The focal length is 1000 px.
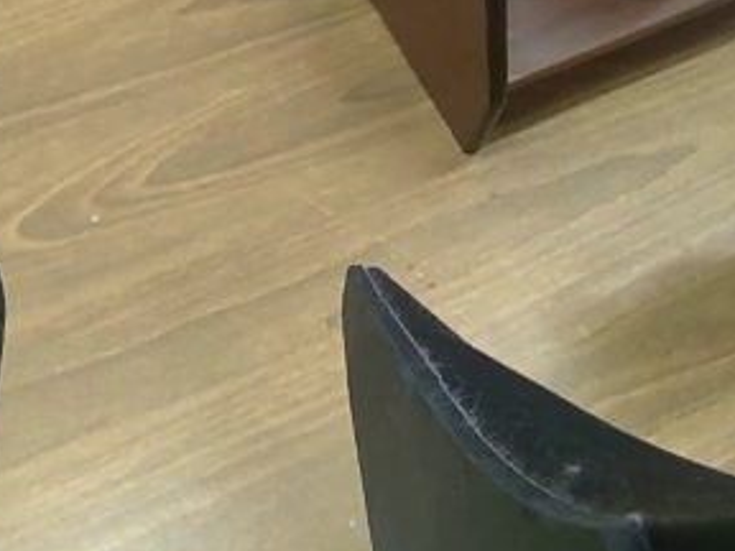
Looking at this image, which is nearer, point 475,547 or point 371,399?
point 475,547

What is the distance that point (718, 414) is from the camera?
412mm

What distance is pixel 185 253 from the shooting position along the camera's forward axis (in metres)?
0.408

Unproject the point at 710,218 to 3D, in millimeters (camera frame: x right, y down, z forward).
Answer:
(141, -25, 442)

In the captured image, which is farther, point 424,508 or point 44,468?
point 44,468

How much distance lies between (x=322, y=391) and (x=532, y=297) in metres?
0.094

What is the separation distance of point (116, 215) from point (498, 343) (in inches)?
6.44

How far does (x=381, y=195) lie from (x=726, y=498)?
0.360 meters

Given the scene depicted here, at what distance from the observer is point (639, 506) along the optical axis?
6.8 cm

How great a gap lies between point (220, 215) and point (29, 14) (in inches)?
5.42

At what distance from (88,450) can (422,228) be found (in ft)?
0.530

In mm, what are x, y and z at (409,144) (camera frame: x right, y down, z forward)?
(17, -57, 438)

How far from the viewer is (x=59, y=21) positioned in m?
0.441

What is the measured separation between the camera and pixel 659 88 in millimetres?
463

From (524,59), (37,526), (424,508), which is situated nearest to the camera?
(424,508)

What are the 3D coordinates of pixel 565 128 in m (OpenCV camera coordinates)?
(0.085, -0.065, 0.450)

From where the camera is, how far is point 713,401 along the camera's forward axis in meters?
0.413

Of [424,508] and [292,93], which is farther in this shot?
[292,93]

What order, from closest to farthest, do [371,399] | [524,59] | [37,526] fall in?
[371,399] → [37,526] → [524,59]

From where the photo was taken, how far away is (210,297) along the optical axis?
40.3cm

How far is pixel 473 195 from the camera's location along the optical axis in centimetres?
43.3

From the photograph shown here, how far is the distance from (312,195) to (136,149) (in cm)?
7.9

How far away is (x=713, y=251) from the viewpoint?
0.437m
